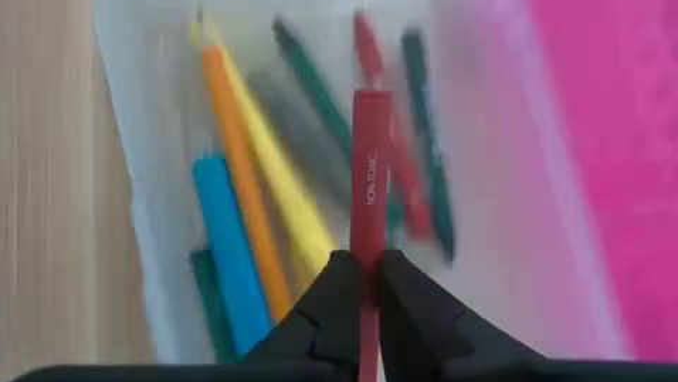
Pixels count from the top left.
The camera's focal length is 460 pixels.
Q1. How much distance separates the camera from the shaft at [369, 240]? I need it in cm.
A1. Roughly 10.2 cm.

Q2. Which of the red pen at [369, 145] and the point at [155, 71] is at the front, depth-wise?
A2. I'd say the red pen at [369, 145].

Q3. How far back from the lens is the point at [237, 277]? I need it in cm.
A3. The point at [237, 277] sits about 15.0 cm away.

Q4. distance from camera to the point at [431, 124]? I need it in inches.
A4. The camera is 7.0 in from the point at [431, 124].

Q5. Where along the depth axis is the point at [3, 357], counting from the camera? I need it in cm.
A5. Somewhere near 14.6 cm.

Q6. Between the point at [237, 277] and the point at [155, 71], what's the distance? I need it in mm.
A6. Around 80 mm.

